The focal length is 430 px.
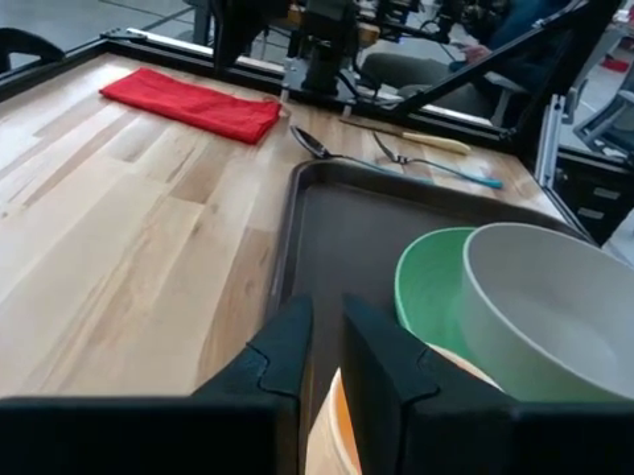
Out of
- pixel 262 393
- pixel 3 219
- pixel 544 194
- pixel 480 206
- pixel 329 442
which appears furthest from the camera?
pixel 544 194

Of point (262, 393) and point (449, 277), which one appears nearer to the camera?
point (262, 393)

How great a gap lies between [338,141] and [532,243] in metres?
0.34

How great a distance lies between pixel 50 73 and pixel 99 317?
1.526 feet

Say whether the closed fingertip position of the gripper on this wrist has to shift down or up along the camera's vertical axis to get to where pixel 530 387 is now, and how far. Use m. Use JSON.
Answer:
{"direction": "down", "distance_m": 0.070}

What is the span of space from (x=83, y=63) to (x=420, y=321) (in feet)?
2.09

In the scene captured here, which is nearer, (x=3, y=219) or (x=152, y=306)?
(x=152, y=306)

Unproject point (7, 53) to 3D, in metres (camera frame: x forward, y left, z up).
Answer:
(0.550, 0.420, 0.250)

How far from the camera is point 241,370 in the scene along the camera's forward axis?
0.219 ft

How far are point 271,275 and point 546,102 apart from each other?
2.032 ft

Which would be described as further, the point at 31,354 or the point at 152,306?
the point at 152,306

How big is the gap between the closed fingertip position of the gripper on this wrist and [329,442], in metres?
0.08

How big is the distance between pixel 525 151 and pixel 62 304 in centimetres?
75.3

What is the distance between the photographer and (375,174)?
0.53 meters

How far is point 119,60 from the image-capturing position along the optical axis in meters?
0.70

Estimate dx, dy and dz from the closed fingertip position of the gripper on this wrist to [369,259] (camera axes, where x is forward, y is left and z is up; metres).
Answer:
(0.302, -0.046, -0.001)

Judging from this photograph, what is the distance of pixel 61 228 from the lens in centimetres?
33.8

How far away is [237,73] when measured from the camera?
73.8 cm

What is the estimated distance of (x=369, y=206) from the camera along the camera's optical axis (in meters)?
0.50

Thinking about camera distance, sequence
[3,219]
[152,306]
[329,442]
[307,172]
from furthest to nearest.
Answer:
[307,172] > [3,219] > [152,306] > [329,442]

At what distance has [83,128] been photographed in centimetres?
48.2

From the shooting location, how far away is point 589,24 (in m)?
0.67

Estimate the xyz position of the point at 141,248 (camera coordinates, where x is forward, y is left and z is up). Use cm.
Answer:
(34.4, 14.5, -0.9)

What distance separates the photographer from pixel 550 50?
718 mm

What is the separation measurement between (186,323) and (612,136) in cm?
372.0

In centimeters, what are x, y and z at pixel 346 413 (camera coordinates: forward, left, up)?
(16.0, -1.1, -6.6)

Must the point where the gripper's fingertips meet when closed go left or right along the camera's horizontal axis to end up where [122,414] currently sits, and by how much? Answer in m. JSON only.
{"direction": "left", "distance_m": 0.019}
